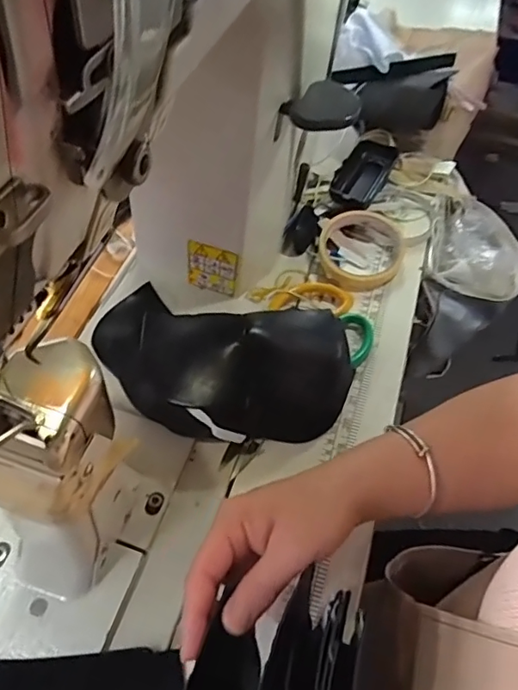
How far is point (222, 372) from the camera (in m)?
0.411
